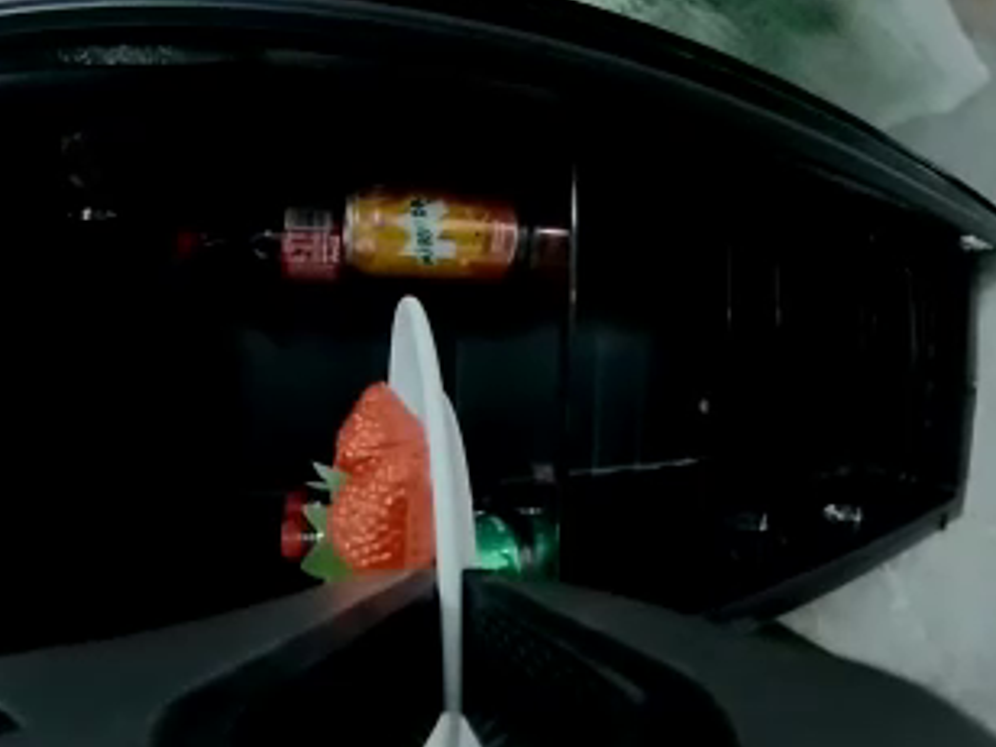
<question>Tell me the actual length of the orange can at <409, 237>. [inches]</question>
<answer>around 4.5 inches</answer>
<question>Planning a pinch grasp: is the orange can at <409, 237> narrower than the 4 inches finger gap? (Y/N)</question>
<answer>Y</answer>
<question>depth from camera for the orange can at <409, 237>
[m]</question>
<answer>Maybe 0.301 metres.</answer>
